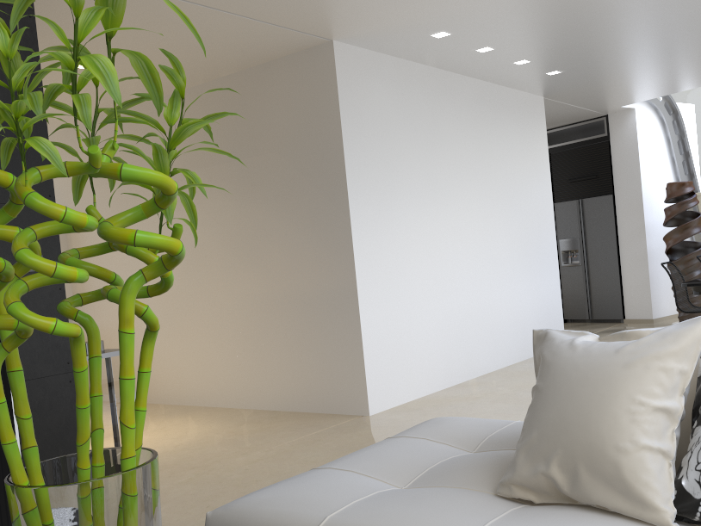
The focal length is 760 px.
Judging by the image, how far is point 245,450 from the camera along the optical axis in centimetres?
514

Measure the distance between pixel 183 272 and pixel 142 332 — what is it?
0.90 m

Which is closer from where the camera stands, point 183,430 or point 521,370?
point 183,430

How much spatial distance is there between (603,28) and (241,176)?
324cm

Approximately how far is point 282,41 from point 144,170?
16.7 feet

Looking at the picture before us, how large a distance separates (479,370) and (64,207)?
22.0 ft

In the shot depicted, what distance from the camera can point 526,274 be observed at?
820cm

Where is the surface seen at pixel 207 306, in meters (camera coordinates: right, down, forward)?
(-1.31, 0.40, 6.98)

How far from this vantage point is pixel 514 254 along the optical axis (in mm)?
8010

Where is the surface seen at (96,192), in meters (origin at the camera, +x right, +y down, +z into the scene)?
(-2.60, -0.72, 7.93)

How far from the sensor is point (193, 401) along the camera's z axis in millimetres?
7187

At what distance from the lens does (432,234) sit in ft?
22.3

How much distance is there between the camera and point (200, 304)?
704cm

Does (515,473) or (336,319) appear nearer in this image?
(515,473)

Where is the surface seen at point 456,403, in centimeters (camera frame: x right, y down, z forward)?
(85, 112, 604)

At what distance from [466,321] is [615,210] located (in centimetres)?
447

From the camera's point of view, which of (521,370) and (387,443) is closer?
(387,443)

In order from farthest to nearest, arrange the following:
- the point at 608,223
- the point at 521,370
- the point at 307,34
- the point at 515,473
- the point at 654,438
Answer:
the point at 608,223 > the point at 521,370 > the point at 307,34 > the point at 515,473 > the point at 654,438

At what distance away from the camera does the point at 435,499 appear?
2166 mm

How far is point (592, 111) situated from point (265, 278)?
5.79m

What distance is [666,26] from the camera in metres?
6.36

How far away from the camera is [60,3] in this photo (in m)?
4.64

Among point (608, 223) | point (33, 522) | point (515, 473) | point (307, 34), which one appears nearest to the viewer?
point (33, 522)
